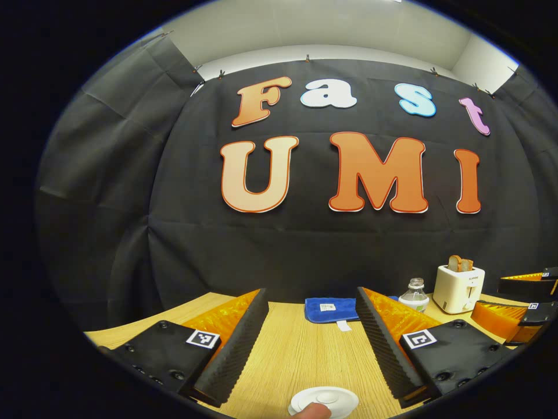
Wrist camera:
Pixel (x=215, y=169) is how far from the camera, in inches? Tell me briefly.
Somewhere near 29 inches.
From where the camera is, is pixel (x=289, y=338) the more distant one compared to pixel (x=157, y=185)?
No
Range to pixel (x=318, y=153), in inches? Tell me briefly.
Roughly 25 inches from the viewpoint.
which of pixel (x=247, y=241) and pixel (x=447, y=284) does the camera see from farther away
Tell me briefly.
Pixel (x=247, y=241) is more distant.
